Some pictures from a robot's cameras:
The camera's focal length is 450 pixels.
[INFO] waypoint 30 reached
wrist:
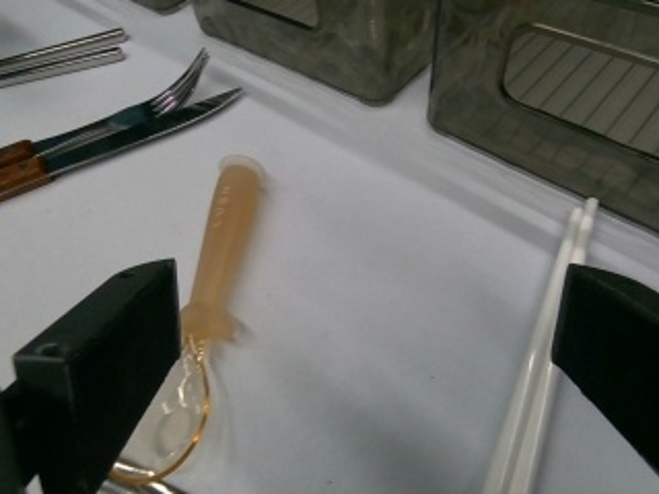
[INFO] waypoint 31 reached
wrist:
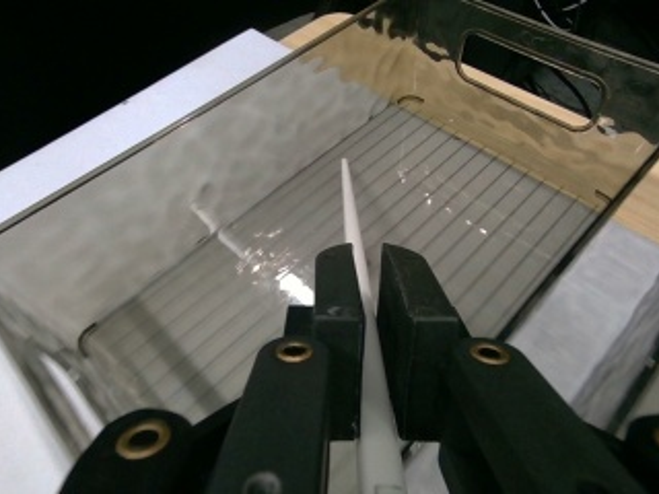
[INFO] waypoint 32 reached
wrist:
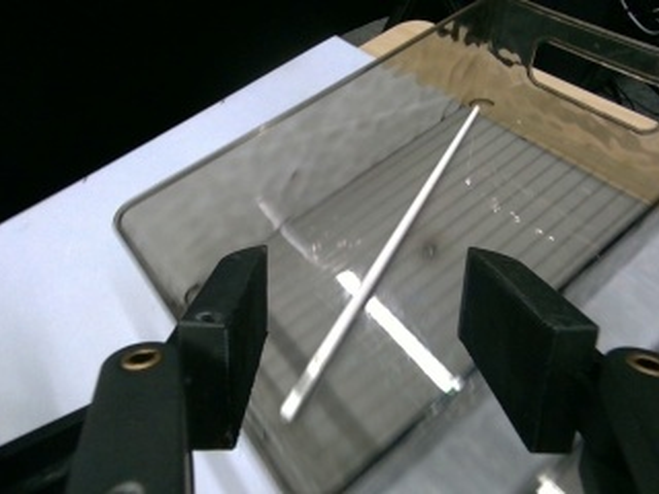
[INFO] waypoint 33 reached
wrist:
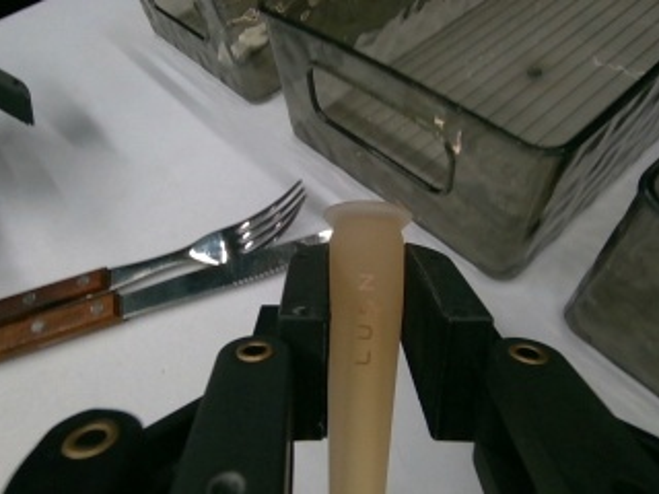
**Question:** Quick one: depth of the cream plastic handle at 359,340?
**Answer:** 82 millimeters.

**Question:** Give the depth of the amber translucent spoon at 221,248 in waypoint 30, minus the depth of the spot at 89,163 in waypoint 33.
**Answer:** -101 millimeters.

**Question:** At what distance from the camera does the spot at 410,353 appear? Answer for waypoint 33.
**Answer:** 87 millimeters.

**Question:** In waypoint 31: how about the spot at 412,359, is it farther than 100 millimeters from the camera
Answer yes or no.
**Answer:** No.

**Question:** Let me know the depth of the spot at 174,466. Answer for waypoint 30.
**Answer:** 138 millimeters.

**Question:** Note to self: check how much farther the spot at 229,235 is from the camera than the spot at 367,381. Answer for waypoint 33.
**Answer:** 141 millimeters.

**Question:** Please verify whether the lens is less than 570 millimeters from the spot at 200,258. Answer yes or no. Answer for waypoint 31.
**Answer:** Yes.

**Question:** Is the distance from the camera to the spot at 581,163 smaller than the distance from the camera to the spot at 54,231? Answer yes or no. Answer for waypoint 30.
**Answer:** Yes.

